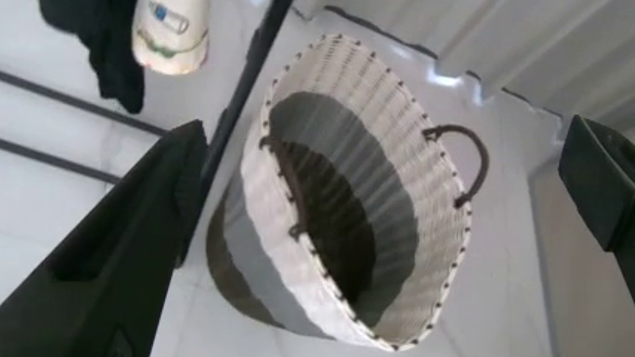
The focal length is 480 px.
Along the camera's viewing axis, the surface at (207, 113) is 1.190m out.
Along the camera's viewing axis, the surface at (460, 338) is 1.192m out.
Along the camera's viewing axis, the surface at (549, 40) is 1.393m out.
